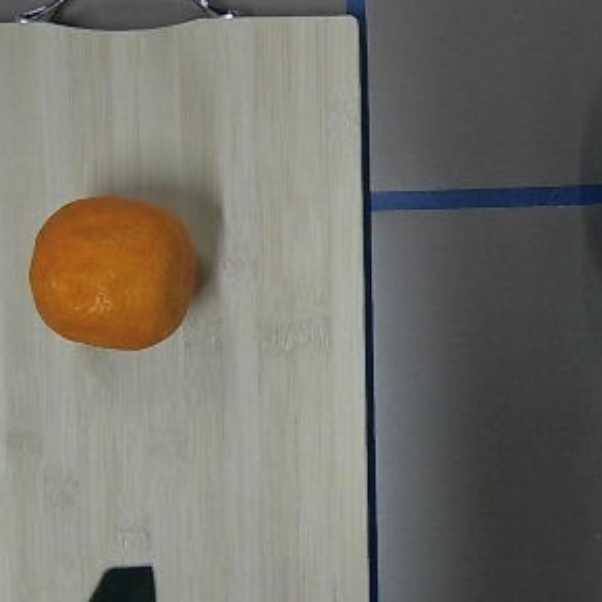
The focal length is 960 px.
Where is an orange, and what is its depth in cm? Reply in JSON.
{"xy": [115, 260], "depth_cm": 42.9}
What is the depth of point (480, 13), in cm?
49.3
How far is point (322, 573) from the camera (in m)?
0.500
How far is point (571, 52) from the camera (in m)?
0.493
